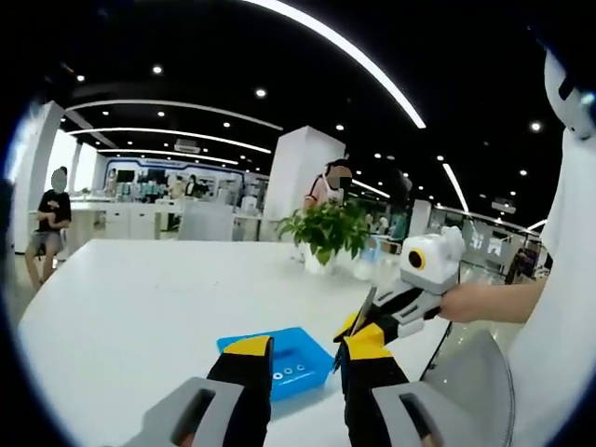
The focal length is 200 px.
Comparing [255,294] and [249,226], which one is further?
[249,226]

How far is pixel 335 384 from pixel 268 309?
0.934 feet

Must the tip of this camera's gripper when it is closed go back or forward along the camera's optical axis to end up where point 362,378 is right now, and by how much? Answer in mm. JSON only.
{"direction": "back", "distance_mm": 52}

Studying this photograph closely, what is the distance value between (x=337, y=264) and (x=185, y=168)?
512.0 cm

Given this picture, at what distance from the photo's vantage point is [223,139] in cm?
398.4

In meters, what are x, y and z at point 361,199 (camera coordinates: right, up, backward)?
(1.347, 1.111, -4.811)

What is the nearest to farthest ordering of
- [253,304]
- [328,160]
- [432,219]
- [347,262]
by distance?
1. [253,304]
2. [347,262]
3. [328,160]
4. [432,219]

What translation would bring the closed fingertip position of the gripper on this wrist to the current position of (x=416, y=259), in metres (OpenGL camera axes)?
(0.128, 0.039, -0.099)

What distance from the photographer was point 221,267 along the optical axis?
2.371 feet

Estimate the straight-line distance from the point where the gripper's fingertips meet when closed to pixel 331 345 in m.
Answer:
0.340

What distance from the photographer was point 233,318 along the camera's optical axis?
0.432m

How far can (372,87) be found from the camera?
5.933 ft

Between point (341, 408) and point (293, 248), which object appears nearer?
point (341, 408)

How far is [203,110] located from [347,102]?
8.974ft

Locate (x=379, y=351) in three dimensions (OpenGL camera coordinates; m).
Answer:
(0.035, -0.054, -0.083)

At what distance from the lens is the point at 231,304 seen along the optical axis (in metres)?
0.492

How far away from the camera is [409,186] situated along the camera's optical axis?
187.3 centimetres

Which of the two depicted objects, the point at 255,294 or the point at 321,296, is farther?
the point at 321,296

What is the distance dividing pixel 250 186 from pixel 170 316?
5.093 m

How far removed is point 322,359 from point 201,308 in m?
0.327

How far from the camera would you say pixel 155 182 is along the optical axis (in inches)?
150.08

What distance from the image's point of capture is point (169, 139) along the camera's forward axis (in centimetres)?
373.7

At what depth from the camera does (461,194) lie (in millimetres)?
3738

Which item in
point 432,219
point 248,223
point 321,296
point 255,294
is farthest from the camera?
point 432,219

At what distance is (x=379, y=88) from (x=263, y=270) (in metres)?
2.552

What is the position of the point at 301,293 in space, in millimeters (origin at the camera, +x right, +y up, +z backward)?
(-26, -171, -649)

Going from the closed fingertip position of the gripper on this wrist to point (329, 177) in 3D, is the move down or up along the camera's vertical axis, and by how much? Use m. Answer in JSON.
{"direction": "up", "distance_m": 0.658}
